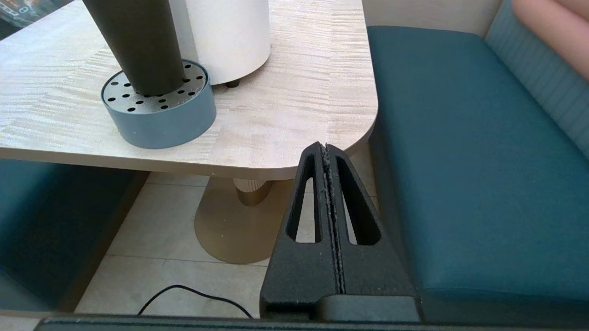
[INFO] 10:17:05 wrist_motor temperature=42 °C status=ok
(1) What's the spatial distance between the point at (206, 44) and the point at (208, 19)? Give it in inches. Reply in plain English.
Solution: ~1.2 inches
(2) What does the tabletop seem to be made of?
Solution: Pale wood or wood-look laminate
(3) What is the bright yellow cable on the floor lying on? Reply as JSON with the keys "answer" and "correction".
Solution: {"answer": "light floor tiles", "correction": "The cable is black, not bright yellow."}
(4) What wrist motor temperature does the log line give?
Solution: The log line gives a wrist motor temperature of 42 °C.
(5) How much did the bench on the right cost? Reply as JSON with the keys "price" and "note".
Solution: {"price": null, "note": "The photo can't show what the bench cost."}
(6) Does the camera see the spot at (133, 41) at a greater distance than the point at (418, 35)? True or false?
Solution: false
